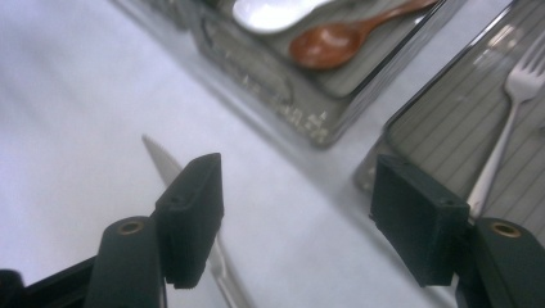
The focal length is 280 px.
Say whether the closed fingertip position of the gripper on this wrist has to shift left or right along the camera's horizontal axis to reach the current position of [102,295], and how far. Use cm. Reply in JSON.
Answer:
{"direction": "left", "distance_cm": 3.8}

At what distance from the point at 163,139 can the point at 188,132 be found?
20mm

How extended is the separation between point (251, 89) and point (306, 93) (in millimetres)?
78

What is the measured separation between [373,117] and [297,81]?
0.095 metres

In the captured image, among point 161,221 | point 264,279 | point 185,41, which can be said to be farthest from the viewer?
point 185,41

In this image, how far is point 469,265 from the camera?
6.4 centimetres

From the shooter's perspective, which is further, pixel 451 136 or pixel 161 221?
pixel 451 136

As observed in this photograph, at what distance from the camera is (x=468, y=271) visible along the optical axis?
64mm

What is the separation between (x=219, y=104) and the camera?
23.2cm

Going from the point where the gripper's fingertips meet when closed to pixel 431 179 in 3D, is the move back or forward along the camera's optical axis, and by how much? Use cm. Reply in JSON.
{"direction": "back", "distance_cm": 3.2}

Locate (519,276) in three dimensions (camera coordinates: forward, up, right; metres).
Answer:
(0.050, -0.022, 0.045)

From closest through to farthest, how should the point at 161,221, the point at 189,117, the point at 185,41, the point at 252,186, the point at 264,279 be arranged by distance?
the point at 161,221, the point at 264,279, the point at 252,186, the point at 189,117, the point at 185,41

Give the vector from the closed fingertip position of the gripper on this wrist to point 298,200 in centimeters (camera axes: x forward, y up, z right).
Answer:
(8.9, -2.7, 1.0)

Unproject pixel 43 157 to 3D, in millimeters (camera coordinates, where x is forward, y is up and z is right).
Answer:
(225, -3, -186)

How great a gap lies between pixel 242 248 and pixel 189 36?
0.636ft

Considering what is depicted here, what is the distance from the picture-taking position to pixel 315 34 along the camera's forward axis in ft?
0.713

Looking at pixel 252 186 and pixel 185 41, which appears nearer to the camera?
pixel 252 186

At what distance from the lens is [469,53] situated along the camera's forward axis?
23.1 centimetres

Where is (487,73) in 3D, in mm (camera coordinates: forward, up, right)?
(224, 65, 175)

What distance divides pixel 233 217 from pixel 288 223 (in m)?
0.040

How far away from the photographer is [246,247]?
0.193 meters

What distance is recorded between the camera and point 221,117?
22.8 cm

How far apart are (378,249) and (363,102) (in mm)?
100

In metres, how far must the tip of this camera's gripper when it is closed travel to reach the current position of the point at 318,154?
0.104

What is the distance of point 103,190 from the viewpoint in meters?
0.213

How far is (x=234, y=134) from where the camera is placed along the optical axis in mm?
222

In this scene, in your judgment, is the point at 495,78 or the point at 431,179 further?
the point at 495,78
